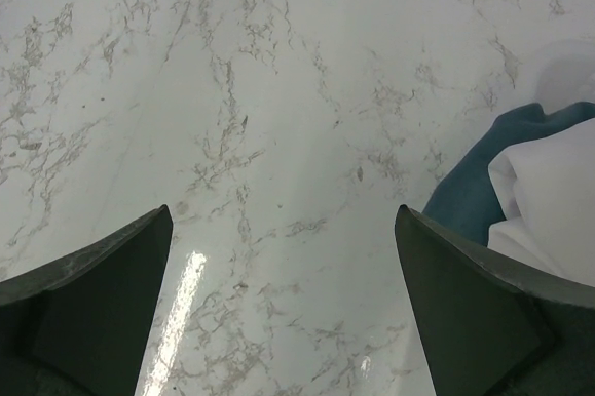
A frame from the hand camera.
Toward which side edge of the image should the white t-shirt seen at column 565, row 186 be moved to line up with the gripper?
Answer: Left.
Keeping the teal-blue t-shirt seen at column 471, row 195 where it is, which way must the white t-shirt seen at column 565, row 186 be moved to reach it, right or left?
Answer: Left.
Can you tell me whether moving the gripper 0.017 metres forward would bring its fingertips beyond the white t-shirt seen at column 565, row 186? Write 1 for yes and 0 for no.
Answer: 0
